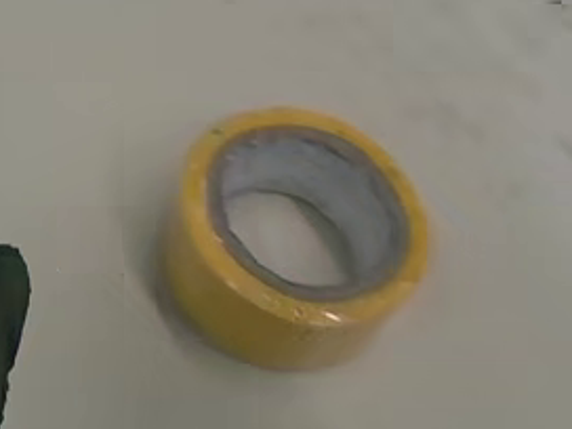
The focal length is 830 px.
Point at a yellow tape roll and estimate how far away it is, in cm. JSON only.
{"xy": [291, 327], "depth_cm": 12.9}
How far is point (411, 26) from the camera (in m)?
0.20
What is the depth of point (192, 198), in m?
0.13
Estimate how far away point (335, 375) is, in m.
0.14
